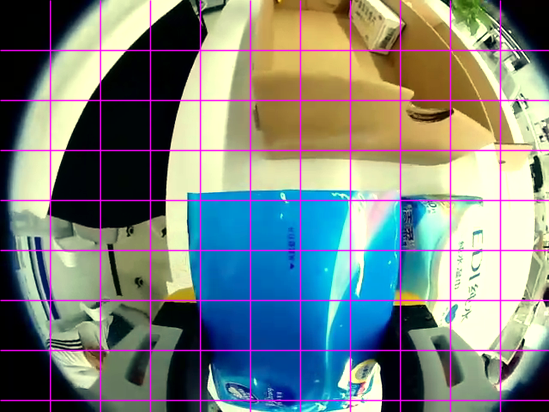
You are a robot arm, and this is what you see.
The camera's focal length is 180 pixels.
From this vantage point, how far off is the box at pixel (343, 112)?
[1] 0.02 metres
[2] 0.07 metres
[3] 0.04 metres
2
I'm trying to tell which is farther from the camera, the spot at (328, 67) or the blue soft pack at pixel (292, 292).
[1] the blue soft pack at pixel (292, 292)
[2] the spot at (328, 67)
2
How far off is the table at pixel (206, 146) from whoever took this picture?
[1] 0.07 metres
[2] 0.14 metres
2
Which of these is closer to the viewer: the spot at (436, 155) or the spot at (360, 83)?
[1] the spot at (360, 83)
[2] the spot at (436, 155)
1
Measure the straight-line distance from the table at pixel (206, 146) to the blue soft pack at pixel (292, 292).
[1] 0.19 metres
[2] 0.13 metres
2
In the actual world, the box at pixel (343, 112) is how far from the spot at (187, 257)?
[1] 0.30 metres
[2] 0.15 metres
2
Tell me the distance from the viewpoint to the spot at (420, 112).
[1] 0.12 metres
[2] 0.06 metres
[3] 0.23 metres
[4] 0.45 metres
2
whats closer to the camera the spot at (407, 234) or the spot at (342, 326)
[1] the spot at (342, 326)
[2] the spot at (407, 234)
1
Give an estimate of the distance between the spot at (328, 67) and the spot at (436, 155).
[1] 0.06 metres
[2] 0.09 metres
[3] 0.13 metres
3
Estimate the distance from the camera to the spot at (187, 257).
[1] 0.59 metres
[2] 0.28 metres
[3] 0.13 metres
3
